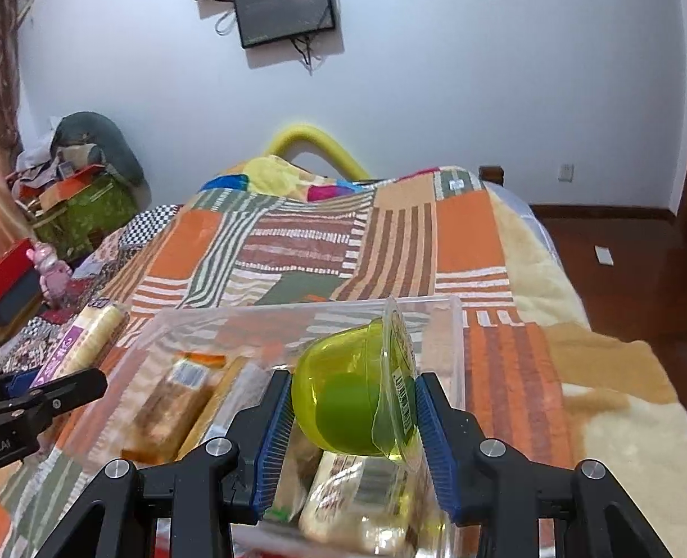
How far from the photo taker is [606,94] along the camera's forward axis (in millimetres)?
1105

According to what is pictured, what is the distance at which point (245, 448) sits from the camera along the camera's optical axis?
0.248 ft

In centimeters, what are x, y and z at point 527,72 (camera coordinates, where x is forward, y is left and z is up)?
(114.2, -77.6, 90.2)

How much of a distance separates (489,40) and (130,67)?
63.99 inches

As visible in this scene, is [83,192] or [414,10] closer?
[414,10]

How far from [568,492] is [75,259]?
5.882 feet

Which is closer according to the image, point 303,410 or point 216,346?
point 303,410

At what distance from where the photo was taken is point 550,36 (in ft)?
3.330

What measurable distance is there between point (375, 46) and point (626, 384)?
1.428m

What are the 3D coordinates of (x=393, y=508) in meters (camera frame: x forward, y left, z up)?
(0.138, -0.023, -0.109)

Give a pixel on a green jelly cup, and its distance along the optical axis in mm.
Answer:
(357, 391), 104 mm

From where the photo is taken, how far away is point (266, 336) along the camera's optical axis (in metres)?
0.247

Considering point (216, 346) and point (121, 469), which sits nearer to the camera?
point (121, 469)

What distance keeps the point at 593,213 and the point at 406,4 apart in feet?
4.491

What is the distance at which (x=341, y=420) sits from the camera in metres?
0.103

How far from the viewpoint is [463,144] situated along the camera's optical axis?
1.388 metres

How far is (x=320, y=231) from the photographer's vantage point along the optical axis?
582 millimetres

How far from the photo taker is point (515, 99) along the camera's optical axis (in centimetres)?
123.0
